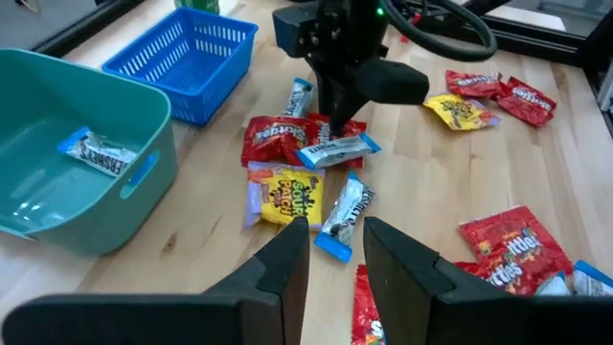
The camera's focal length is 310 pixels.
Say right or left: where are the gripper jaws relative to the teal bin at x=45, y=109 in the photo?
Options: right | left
right

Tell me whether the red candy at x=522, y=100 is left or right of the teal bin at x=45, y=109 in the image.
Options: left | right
right

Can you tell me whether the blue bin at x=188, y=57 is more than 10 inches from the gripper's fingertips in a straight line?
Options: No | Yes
Yes

